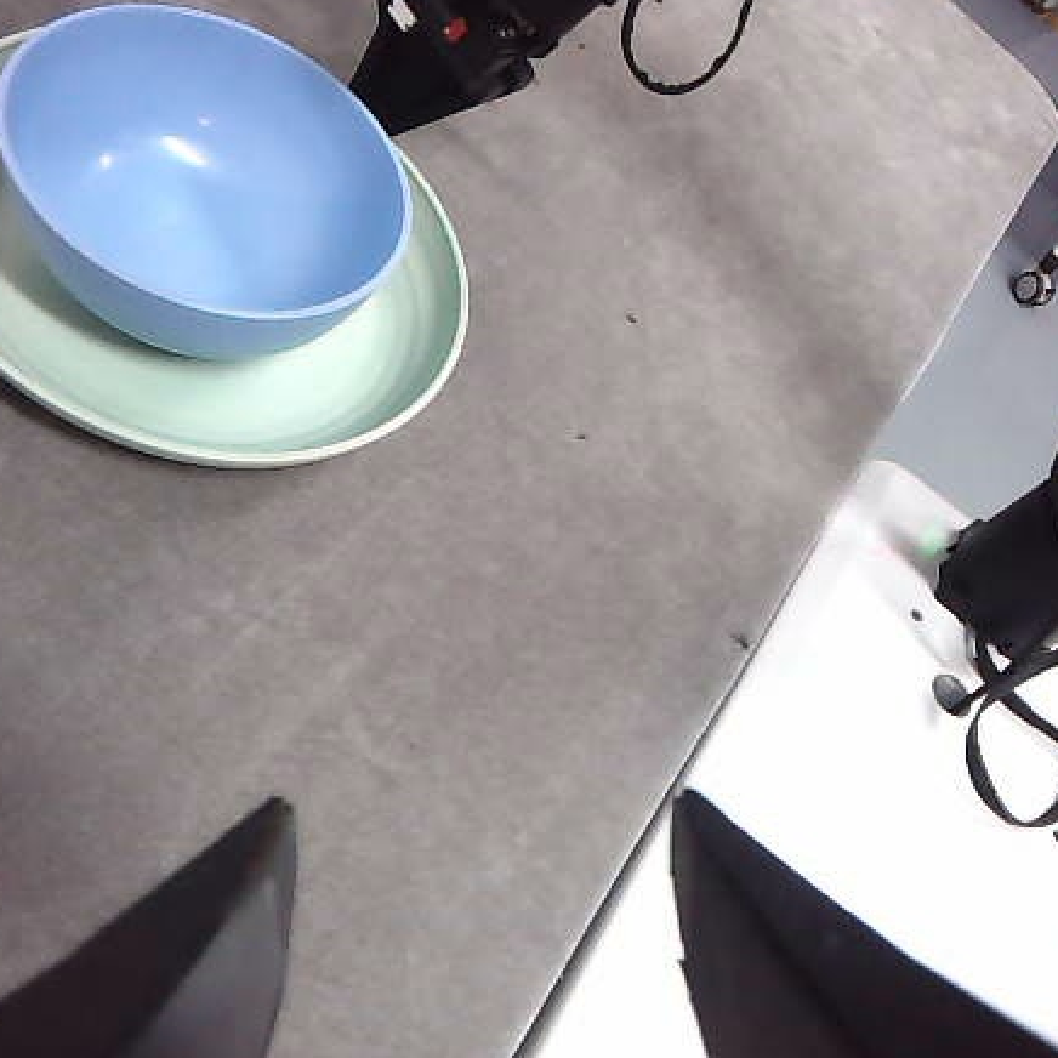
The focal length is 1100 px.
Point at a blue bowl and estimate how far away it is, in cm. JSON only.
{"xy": [212, 190], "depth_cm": 42.1}
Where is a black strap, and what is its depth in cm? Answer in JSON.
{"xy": [998, 683], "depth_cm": 46.7}
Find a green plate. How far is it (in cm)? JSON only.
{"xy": [304, 404], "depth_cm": 40.2}
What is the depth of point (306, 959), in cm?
31.6
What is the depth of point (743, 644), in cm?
44.0
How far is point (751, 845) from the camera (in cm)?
10.7
